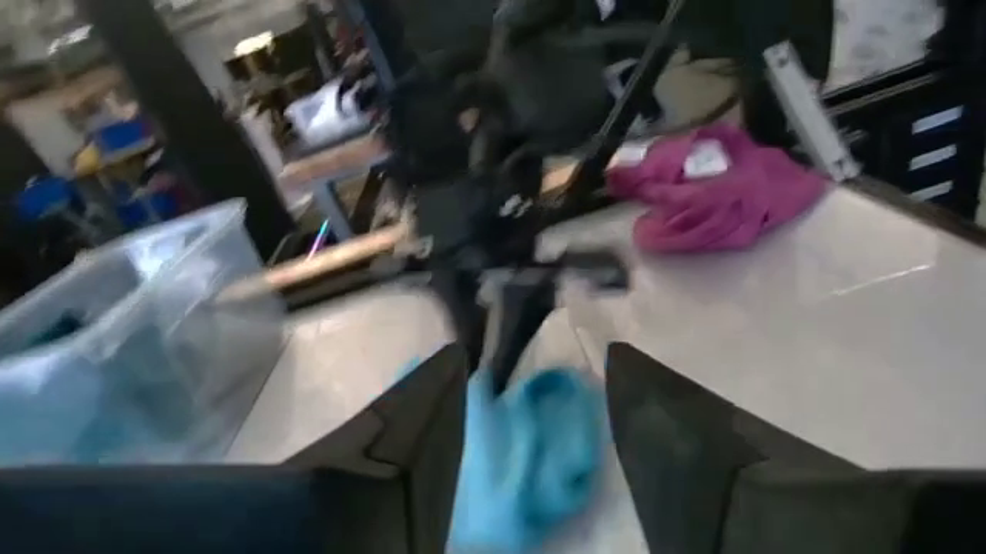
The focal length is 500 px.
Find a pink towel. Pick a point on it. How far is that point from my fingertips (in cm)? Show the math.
Where the fingertips would meet: pixel (542, 368), depth ≈ 11.0 cm
Pink towel: pixel (714, 213), depth ≈ 40.2 cm
Forward = object depth − fingertip depth = 40.2 − 11.0 = 29.2 cm
Right of the fingertips ≈ 16.6 cm
Down from the fingertips ≈ -7.4 cm
Straight-line distance = √(forward² + right² + down²) = √(29.2² + 16.6² + (-7.4)²) = 34.4 cm
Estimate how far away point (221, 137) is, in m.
3.252
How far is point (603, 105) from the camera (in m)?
0.265
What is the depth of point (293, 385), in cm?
46.5
